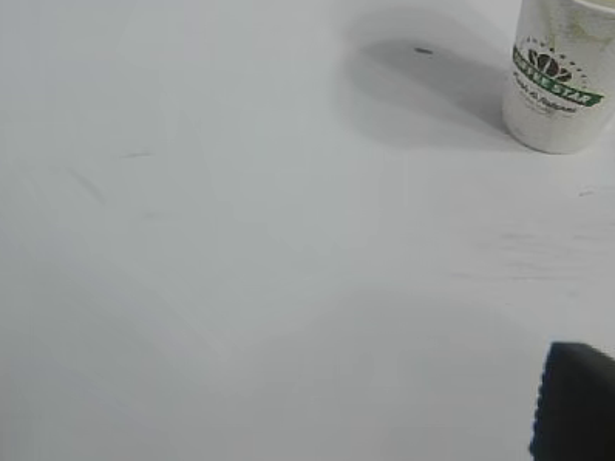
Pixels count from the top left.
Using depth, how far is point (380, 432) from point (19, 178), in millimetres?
245 mm
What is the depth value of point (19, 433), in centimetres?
37.1 cm
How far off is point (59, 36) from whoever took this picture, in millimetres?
514 mm
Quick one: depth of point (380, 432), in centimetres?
37.7 cm
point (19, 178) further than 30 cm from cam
yes
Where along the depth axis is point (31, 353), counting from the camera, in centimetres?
39.3 cm
